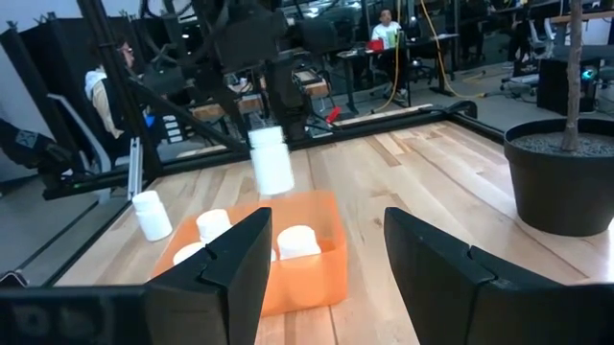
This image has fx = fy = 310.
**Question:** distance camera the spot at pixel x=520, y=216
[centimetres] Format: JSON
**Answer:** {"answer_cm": 36.3}

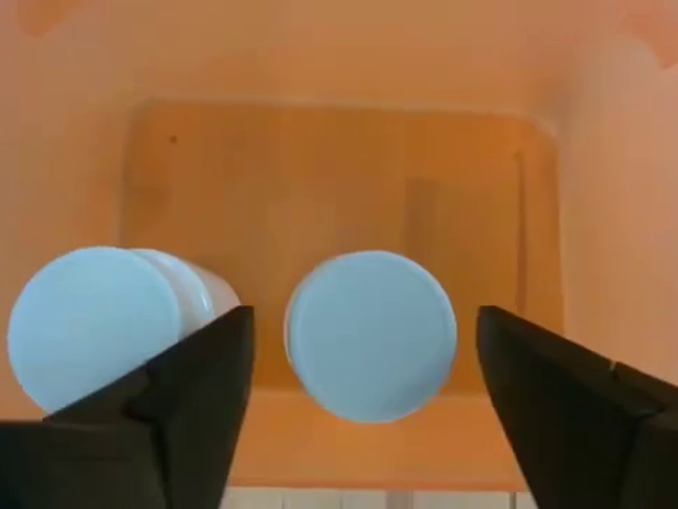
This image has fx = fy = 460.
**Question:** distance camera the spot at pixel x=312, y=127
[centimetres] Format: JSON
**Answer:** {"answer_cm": 17.5}

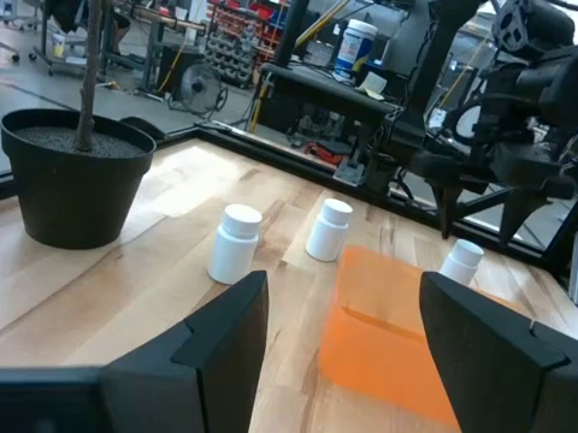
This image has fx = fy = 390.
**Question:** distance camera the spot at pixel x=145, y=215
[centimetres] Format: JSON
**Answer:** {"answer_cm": 46.4}

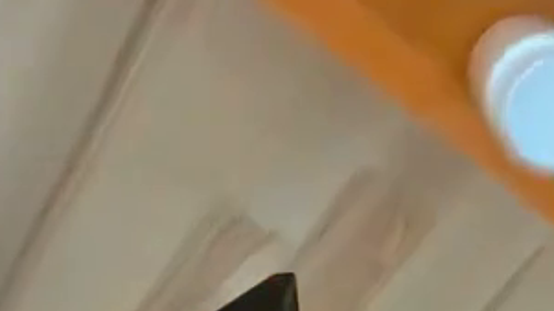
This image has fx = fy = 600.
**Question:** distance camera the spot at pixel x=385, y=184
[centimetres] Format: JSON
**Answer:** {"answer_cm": 26.6}

